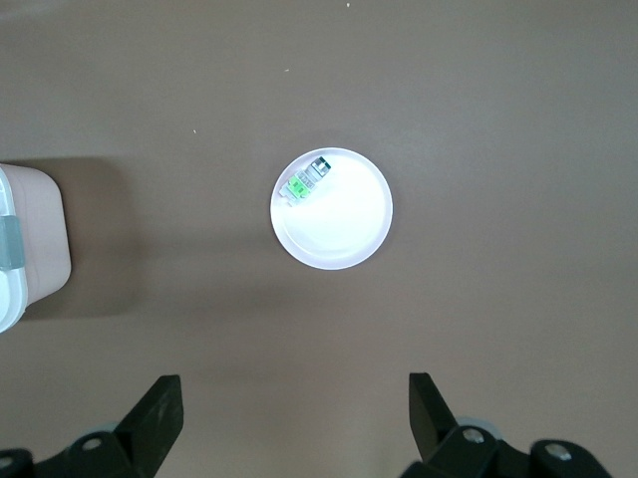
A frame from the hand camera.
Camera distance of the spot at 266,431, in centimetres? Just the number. 65.4
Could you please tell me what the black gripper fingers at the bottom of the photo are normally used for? Grasping and holding objects
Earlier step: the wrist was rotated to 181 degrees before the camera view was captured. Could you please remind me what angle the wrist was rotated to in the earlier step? The wrist was rotated to 181 degrees.
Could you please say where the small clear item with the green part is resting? It is resting on the round white dish-like object.
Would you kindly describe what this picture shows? A robot's black gripper fingers point towards a round white dish-like object with a small clear and green item on it, on a plain greyish-brown surface, with part of a white container at the left edge.
